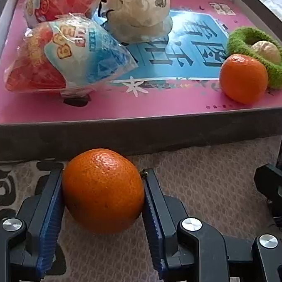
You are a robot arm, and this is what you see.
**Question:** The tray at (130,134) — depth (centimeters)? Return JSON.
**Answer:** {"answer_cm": 13.7}

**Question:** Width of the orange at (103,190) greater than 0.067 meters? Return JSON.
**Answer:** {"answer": false}

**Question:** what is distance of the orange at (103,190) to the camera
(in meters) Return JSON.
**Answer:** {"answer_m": 0.095}

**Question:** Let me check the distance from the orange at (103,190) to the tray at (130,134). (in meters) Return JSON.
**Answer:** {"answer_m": 0.048}

